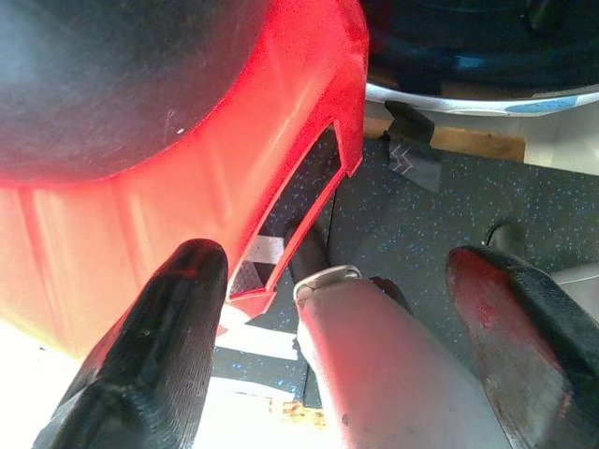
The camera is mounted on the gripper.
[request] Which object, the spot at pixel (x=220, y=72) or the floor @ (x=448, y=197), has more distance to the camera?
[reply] the floor @ (x=448, y=197)
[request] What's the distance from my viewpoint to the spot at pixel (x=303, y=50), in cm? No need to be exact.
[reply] about 21 cm
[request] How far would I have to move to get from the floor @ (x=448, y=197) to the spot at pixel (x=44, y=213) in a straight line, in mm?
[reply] about 602 mm
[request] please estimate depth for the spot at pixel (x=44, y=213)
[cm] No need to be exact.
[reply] about 21 cm
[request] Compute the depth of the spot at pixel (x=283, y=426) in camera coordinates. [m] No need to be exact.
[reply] about 0.73 m
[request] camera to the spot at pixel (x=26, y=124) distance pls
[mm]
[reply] about 116 mm
